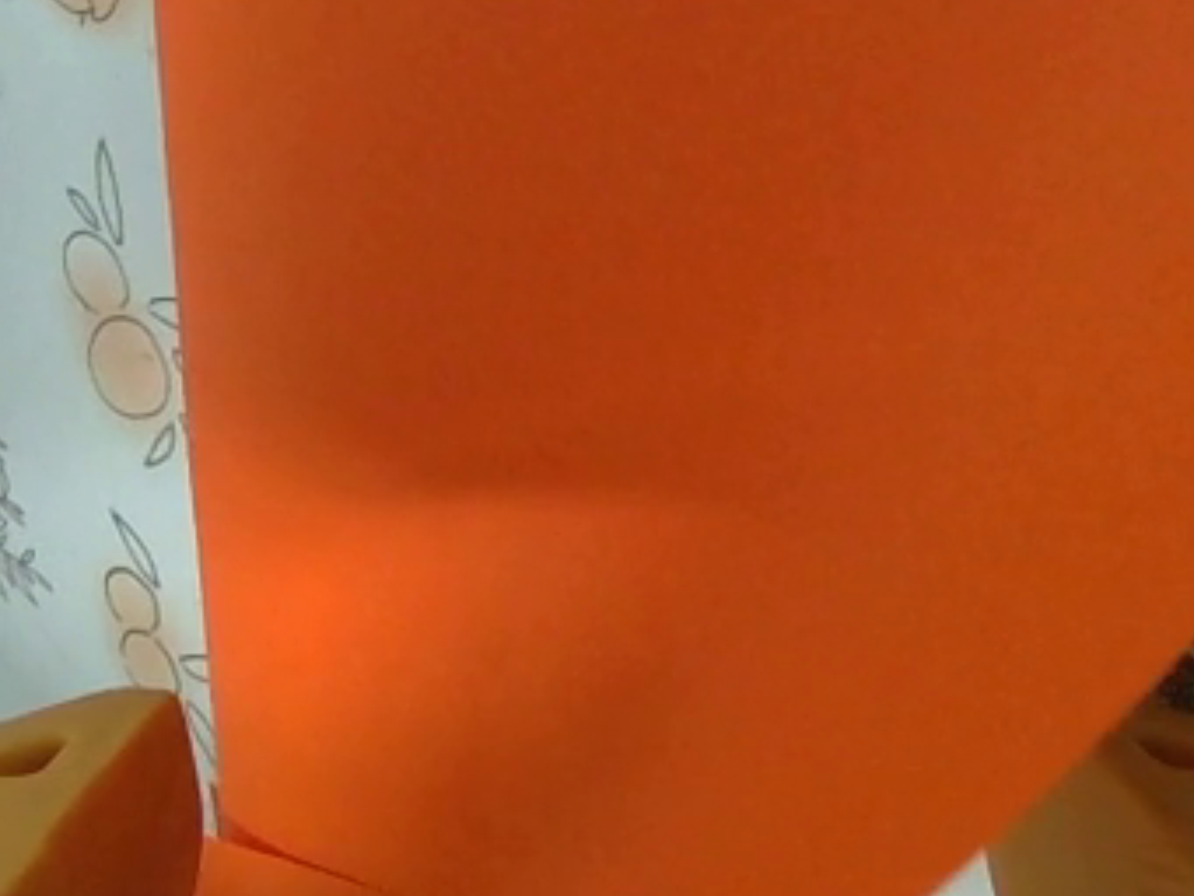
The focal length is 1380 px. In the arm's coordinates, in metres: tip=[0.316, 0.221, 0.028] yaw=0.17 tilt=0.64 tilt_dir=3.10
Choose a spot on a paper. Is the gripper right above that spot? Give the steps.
Paper: pixel (779, 323)
Spot straight below the gripper: (696, 666)
Gap right in the picture ≈ 0.006 m
Gap up in the picture ≈ 0.029 m
Picture right, in the arm's axes = (cos(yaw), sin(yaw)) = (cos(0.17), sin(0.17)) = (0.986, 0.169)
Picture up, in the arm's axes = (-sin(yaw), cos(yaw)) = (-0.169, 0.986)
Move = gap right × picture right + gap up × picture up = 0.006 × (0.986, 0.169) + 0.029 × (-0.169, 0.986) = (0.001, 0.030) m
Goal = tip + move = (0.316, 0.221) + (0.001, 0.030) = (0.317, 0.251) m
Length of the move = √(0.001² + 0.030²) = 0.030 m
Lined up (within 0.02 m)? 0.030 ≥ 0.02, so no
